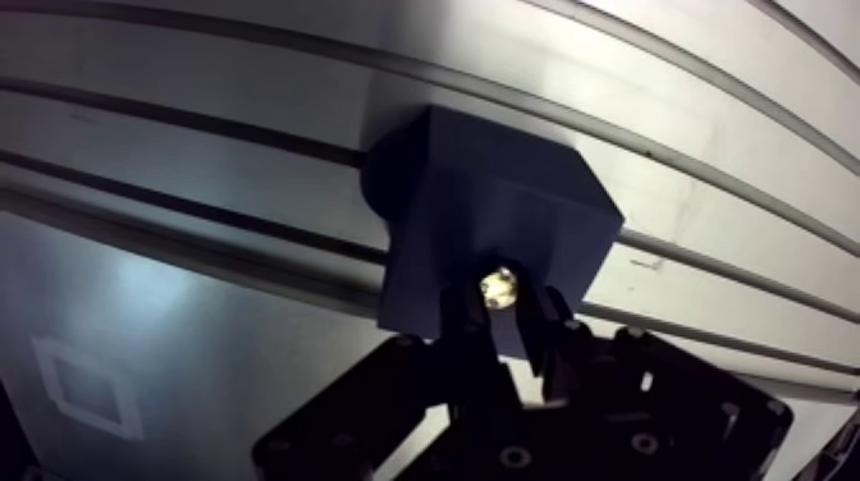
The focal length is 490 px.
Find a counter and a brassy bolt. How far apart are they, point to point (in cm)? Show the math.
Counter: at (717, 166), depth ≈ 22.4 cm
Brassy bolt: at (499, 287), depth ≈ 17.4 cm
Offset in the image plane ≈ 14.4 cm
Depth offset = 22.4 - 17.4 = 5.0 cm
Straight-line distance = √(offset in the image plane² + depth offset²) = √(14.4² + 5.0²) = 15.2 cm
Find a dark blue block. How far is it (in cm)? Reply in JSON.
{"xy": [474, 205], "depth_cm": 16.5}
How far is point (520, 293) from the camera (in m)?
0.17
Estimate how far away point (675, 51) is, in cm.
20.3
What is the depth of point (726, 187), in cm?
23.7
